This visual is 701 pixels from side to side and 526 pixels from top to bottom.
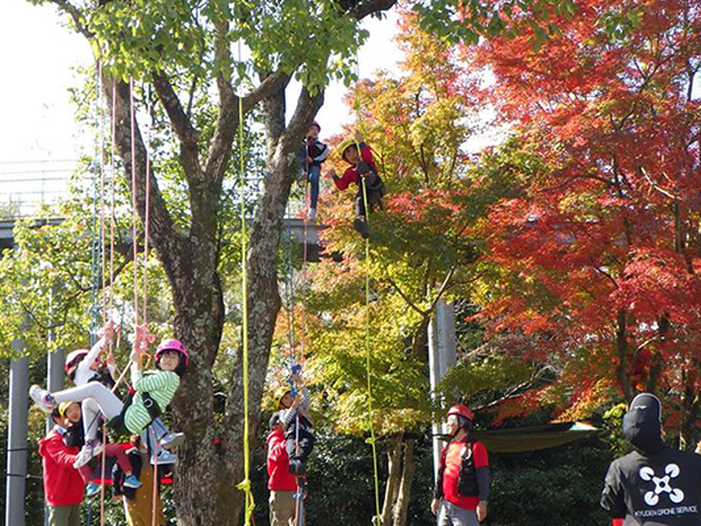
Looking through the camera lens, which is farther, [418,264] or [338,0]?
[418,264]

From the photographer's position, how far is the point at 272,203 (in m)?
6.64

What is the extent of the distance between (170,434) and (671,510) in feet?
9.74

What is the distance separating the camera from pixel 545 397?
8.97 metres

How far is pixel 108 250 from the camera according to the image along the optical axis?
9.82 meters

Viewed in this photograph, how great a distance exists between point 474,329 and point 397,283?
473 centimetres

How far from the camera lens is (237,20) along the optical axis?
5713 millimetres

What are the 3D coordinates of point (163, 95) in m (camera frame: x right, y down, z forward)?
(-1.34, -1.20, 6.53)

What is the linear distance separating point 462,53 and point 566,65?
47.7 inches

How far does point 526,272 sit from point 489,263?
38 centimetres

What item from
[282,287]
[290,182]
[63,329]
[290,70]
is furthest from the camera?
[282,287]

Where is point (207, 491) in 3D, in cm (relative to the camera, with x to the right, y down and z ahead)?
(-99, 158, 632)

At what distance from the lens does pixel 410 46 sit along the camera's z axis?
964 cm

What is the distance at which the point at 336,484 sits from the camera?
44.6ft

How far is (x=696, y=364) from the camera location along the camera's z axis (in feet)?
27.7

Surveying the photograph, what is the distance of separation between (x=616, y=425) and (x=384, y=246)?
248 inches

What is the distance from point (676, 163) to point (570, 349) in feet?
6.37

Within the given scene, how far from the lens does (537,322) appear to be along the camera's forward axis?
8.46m

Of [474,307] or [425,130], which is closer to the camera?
[425,130]

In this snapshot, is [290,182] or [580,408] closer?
[290,182]

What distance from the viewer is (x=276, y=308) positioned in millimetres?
6614

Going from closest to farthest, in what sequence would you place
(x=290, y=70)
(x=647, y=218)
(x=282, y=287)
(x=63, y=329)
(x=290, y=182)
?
(x=290, y=70)
(x=290, y=182)
(x=647, y=218)
(x=63, y=329)
(x=282, y=287)

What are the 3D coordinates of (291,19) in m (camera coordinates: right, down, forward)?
(-0.36, -1.50, 5.61)
